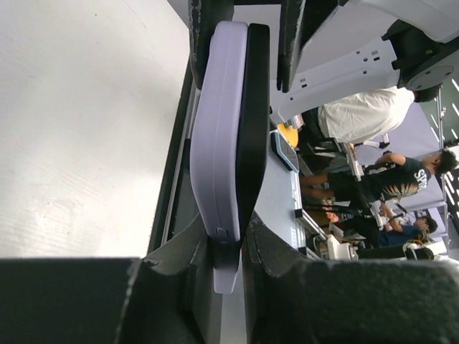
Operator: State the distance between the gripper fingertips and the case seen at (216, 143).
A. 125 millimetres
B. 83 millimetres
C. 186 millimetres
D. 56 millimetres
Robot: B
